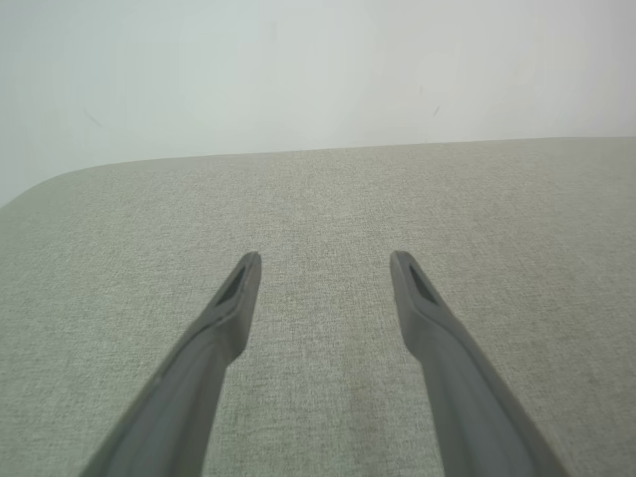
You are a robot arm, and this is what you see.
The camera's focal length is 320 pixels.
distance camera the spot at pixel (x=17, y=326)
19.7 cm.
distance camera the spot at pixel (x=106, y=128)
57.1 cm.
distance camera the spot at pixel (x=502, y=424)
5.5 cm.
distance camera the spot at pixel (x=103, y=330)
19.0 cm.
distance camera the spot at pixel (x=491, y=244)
22.9 cm.
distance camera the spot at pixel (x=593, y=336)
17.0 cm.
